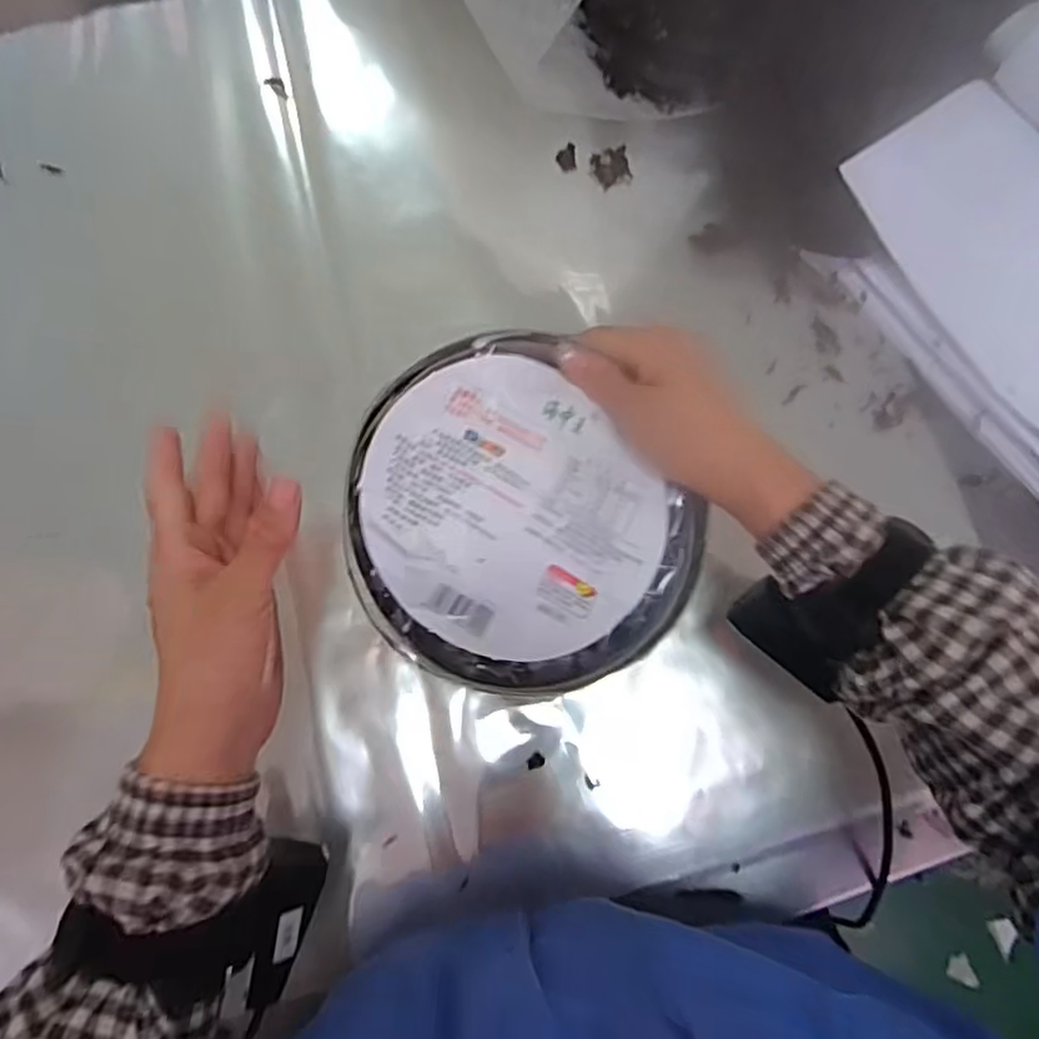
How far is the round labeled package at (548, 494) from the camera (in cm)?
38.8
